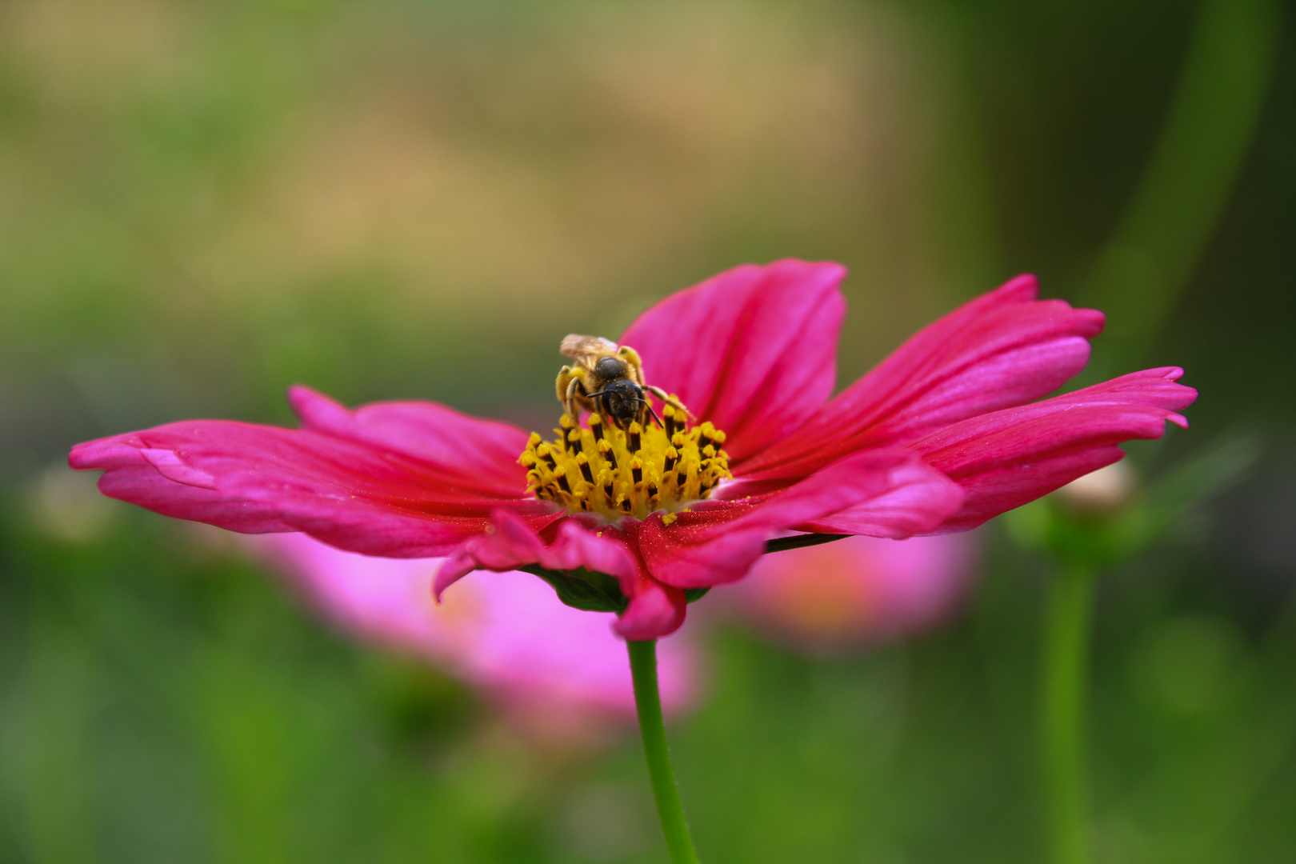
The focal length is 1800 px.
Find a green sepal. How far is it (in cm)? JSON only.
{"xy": [583, 588], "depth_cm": 10.2}
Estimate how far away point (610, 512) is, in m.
0.126
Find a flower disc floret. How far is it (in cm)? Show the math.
Location: (627, 466)
Endpoints: (526, 470), (726, 462)
Apparent size = sqrt((726 - 526)^2 + (470 - 462)^2) = 200 px
True size: about 1.4 cm
Depth = focal length * true size / apparent size = 1800 * 1.4 / 200 = 12.6 cm
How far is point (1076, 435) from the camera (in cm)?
9.8
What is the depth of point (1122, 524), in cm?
13.7
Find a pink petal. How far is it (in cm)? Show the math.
Location: (294, 486)
Endpoints: (73, 451), (555, 517)
Apparent size = sqrt((555 - 73)^2 + (517 - 451)^2) = 486 px
True size: about 2.8 cm
Depth = focal length * true size / apparent size = 1800 * 2.8 / 486 = 10.4 cm
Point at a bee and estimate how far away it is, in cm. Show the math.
Location: (606, 382)
Endpoints: (559, 350), (691, 414)
Apparent size = sqrt((691 - 559)^2 + (414 - 350)^2) = 147 px
True size: about 1.0 cm
Depth = focal length * true size / apparent size = 1800 * 1.0 / 147 = 12.2 cm
